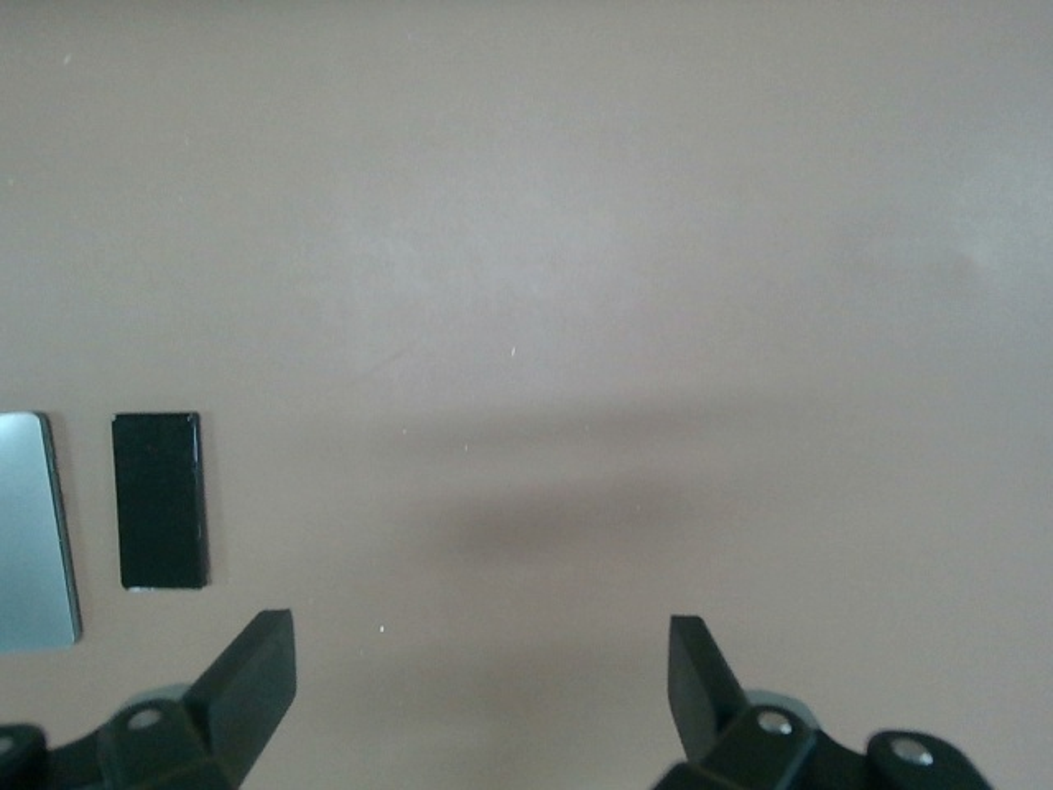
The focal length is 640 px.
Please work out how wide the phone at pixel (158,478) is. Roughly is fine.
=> Probably around 3 inches.
